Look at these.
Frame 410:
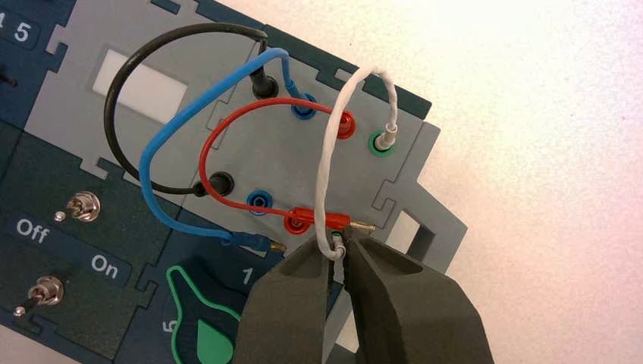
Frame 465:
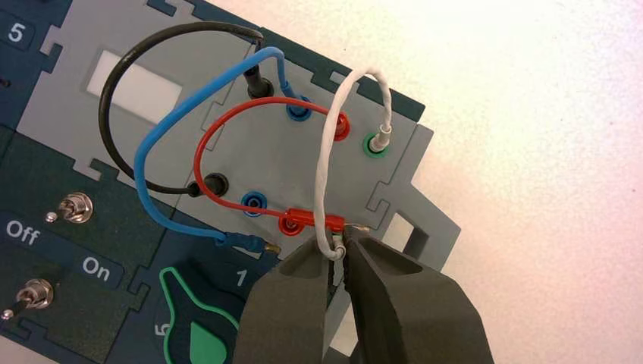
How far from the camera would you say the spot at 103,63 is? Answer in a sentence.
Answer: I'd say 17.6 cm.
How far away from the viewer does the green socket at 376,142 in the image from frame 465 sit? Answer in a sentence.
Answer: The green socket at 376,142 in the image from frame 465 sits about 16.2 cm away.
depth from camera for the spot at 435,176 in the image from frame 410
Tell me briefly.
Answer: 26.0 cm from the camera.
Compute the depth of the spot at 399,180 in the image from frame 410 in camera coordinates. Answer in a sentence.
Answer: It's roughly 17.4 cm from the lens.
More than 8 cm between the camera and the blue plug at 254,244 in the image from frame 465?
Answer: Yes
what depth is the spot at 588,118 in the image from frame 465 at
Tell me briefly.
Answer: Depth: 25.9 cm.
